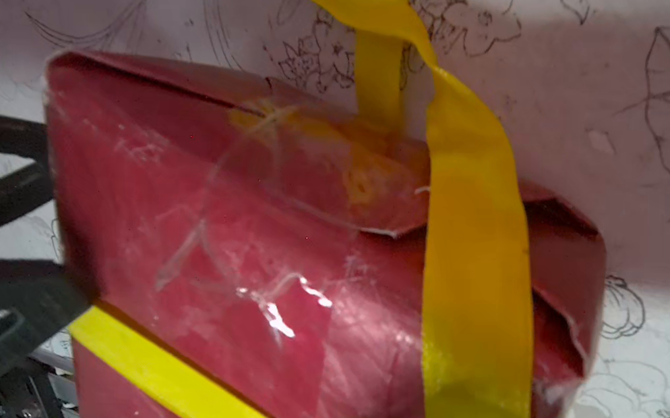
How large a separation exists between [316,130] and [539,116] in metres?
0.067

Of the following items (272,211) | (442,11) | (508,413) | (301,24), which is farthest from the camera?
(301,24)

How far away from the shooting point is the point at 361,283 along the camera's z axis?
0.083 m

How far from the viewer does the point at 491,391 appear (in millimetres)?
72

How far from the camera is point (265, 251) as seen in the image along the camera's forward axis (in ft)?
0.305

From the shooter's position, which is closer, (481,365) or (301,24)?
(481,365)

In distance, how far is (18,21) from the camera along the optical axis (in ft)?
0.853

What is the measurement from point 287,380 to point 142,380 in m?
0.053

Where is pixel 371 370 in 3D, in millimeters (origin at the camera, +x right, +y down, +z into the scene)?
(7, 30, 85)

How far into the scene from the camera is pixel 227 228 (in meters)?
0.098

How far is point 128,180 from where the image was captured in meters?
0.112

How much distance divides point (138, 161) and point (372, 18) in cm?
8.1

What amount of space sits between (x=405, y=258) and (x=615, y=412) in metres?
0.111

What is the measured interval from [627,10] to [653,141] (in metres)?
0.033

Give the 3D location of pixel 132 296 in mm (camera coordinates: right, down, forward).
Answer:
(-50, 22, 124)

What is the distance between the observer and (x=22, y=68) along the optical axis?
270mm

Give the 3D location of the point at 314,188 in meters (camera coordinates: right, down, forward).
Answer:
(-0.003, -0.004, 0.096)

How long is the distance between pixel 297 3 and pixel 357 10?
2.6 cm

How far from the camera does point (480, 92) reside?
13.6cm

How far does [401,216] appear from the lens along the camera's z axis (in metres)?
0.089

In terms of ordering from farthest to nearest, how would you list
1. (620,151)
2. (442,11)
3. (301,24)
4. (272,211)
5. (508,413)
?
(301,24)
(442,11)
(620,151)
(272,211)
(508,413)

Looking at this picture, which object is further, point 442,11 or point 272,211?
point 442,11

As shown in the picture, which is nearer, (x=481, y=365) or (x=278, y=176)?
(x=481, y=365)
